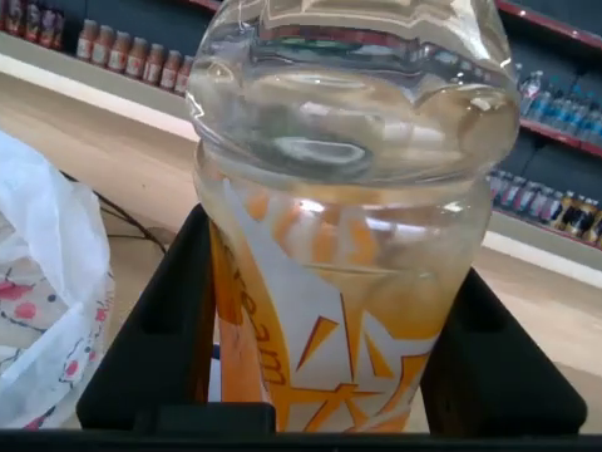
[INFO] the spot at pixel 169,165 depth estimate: 56.8 centimetres
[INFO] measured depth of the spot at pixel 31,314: 35.5 centimetres
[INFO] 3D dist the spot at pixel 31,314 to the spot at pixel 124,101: 23.3 centimetres
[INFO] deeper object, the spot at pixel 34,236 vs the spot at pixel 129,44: The spot at pixel 129,44
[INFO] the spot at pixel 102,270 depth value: 35.1 centimetres
